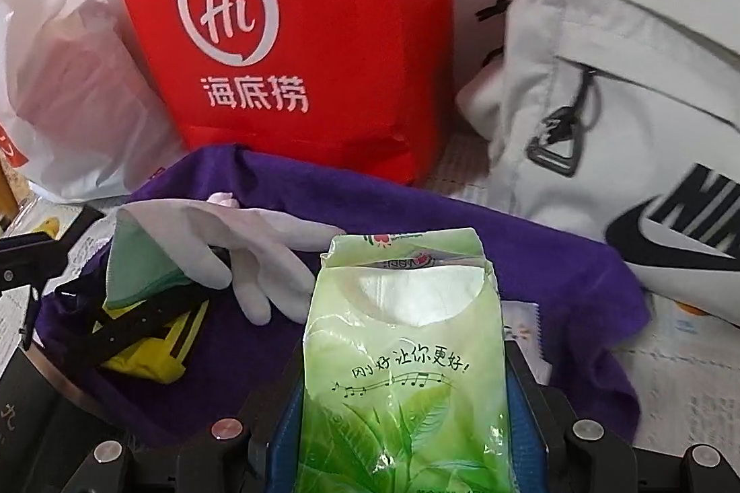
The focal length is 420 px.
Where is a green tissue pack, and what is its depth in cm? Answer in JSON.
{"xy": [404, 407], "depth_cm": 9.4}
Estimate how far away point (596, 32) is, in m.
0.191
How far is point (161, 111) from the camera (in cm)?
32.8
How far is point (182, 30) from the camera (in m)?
0.233
